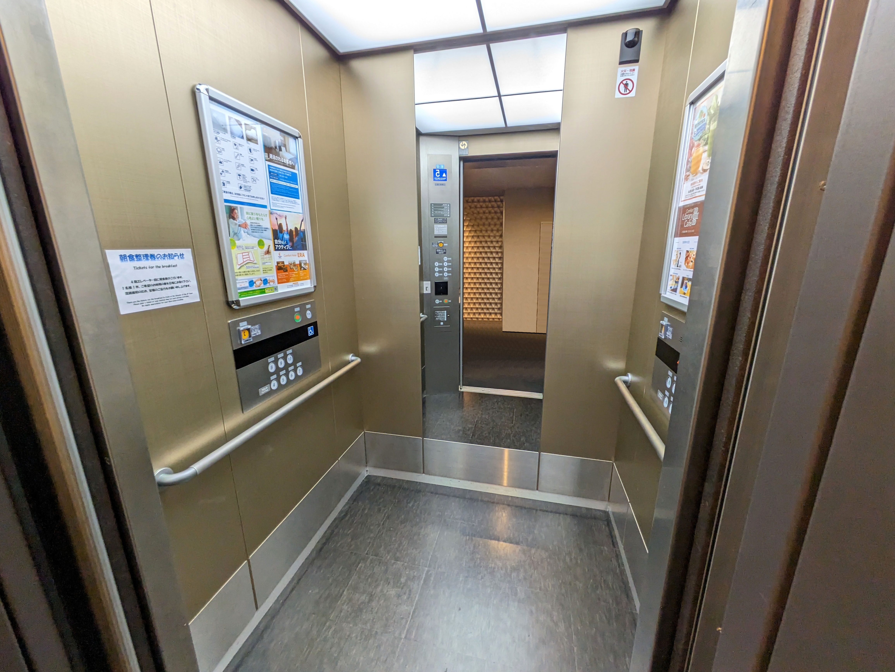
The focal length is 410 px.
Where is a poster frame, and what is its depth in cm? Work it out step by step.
Location: (680, 182)
Edge pixels: (662, 302), (725, 60)
Apparent span = √((725 - 662)² + (302 - 60)²) = 250 px
True span ≈ 85.1 cm
Depth = focal length · true span / apparent span = 410 · 85.1 / 250 = 139.6 cm
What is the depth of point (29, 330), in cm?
77.5
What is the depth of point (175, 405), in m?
1.25
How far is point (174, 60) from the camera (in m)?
1.21
